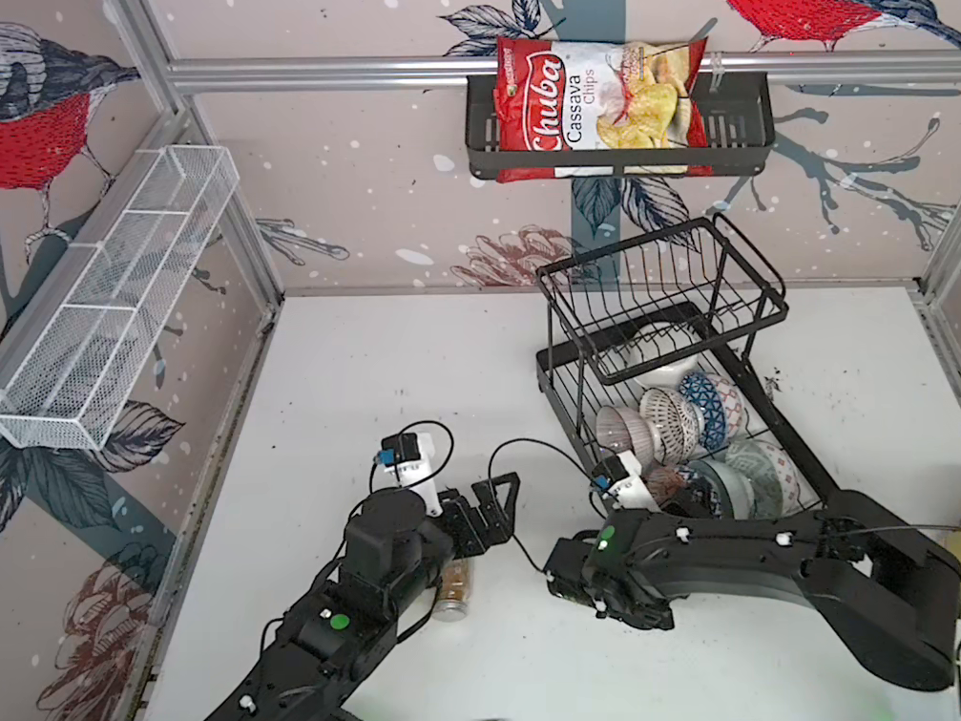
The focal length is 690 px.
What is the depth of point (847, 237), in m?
1.205
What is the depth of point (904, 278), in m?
1.281
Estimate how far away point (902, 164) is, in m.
1.094
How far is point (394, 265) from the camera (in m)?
1.237
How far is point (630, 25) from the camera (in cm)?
93.9
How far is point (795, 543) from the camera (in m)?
0.521
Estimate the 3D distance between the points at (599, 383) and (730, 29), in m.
0.520
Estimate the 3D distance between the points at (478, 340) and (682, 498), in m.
0.577
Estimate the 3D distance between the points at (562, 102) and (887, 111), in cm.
50.0
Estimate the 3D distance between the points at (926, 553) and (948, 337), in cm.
83.8
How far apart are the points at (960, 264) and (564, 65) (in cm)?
78.6
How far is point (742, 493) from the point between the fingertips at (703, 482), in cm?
7.4
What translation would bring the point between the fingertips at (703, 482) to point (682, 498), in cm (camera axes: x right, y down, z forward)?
-4.1, -0.1, -9.3
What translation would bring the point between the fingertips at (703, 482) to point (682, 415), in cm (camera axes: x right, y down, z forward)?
-1.2, -7.3, 8.3
